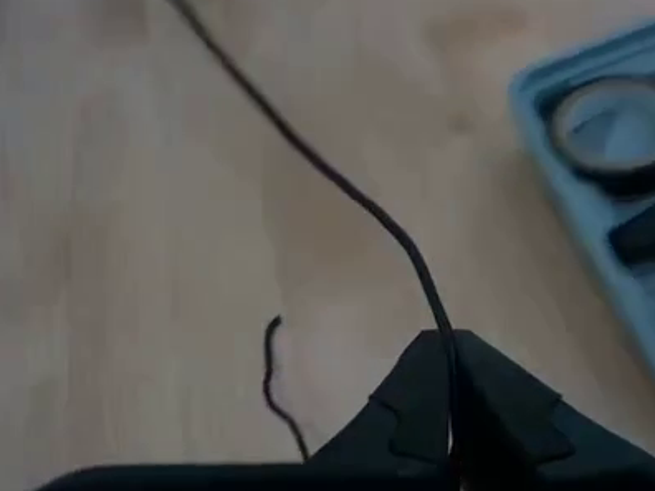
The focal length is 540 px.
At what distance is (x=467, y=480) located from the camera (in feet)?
0.28

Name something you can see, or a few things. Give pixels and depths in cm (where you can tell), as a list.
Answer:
- thin wire [437, 306]
- tabletop [237, 169]: 23.4 cm

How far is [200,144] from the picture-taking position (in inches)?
9.80

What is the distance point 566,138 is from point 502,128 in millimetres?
36

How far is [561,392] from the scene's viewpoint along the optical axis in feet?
0.49

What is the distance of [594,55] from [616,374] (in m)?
0.11

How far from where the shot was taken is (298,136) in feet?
0.76

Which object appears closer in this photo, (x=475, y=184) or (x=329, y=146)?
(x=475, y=184)

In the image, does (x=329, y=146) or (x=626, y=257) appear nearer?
(x=626, y=257)

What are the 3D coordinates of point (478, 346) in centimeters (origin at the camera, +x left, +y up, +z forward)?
(-2.7, -1.8, 9.3)

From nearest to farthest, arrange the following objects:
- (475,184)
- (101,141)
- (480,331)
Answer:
(480,331) < (475,184) < (101,141)

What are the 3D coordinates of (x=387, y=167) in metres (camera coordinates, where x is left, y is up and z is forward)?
(-0.024, 0.030, 0.209)

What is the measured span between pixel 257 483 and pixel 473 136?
7.36 inches

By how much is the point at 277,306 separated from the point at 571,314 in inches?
3.95

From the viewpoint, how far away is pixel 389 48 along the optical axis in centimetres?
24.0

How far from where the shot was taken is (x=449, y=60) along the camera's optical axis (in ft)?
0.74

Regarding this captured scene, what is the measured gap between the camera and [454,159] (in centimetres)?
20.0

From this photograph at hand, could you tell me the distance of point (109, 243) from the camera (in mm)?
237
